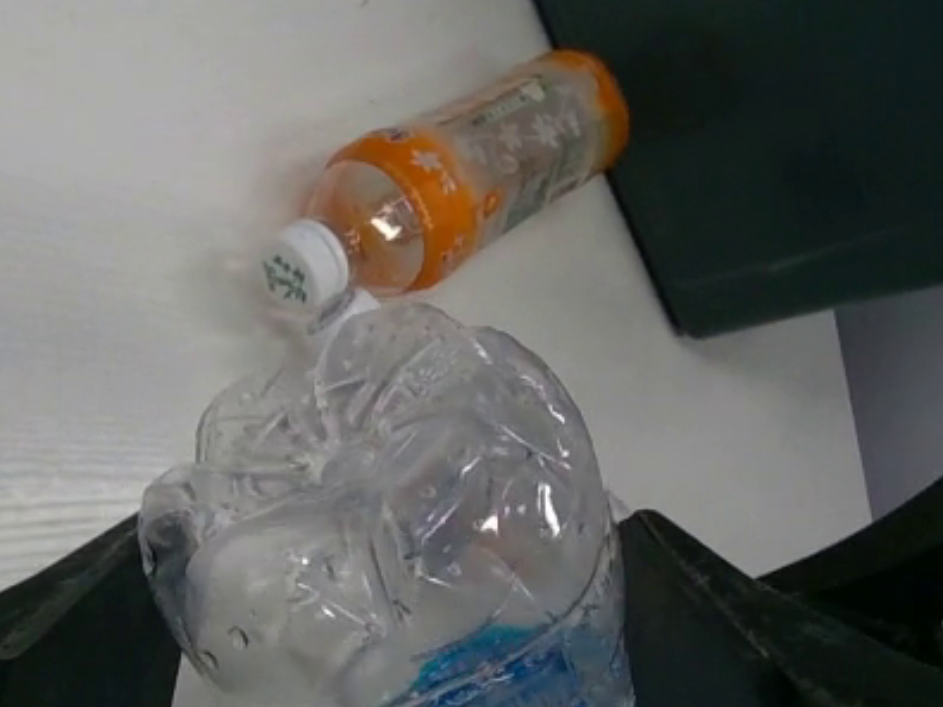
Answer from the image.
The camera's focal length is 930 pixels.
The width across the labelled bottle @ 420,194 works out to 55 mm.
